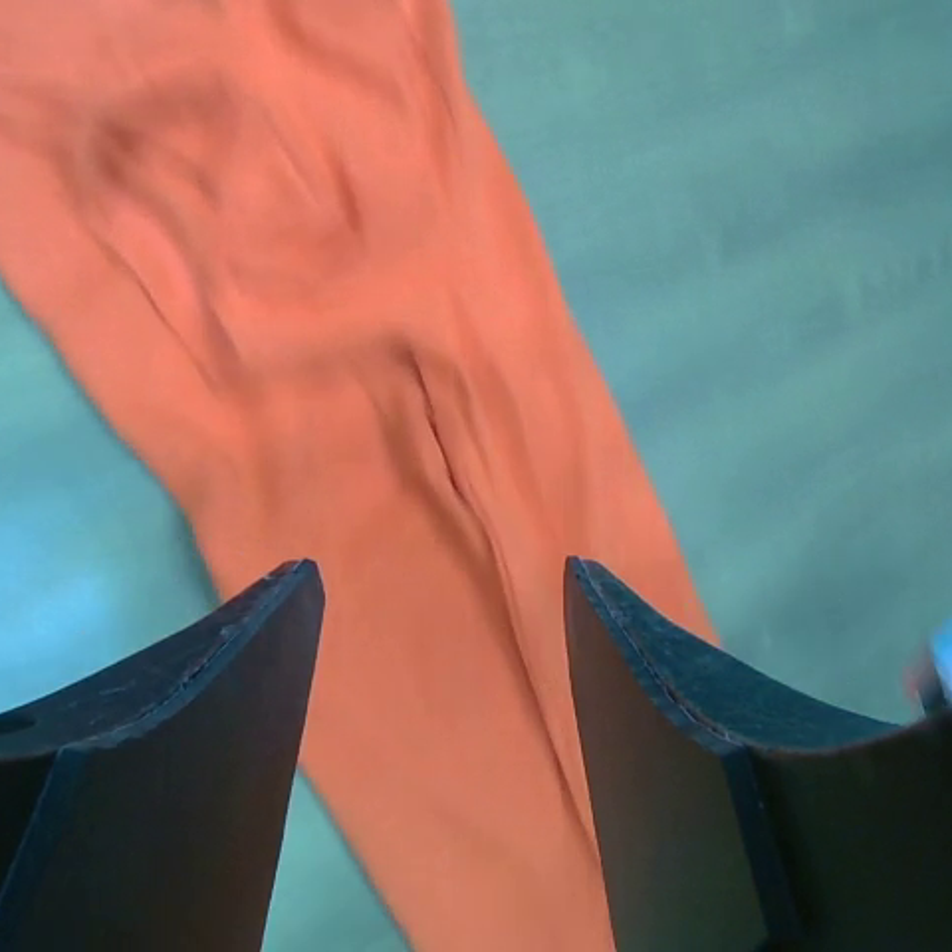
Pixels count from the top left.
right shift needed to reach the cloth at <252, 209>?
No
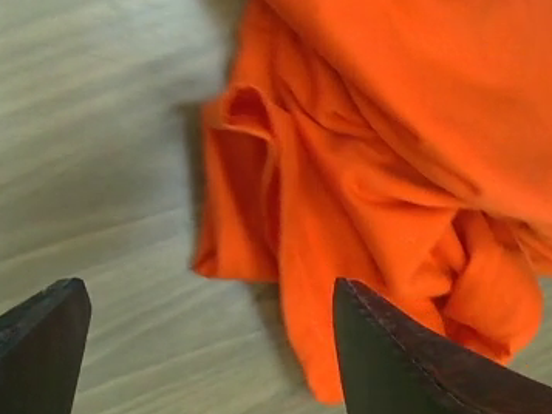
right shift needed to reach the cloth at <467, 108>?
Yes
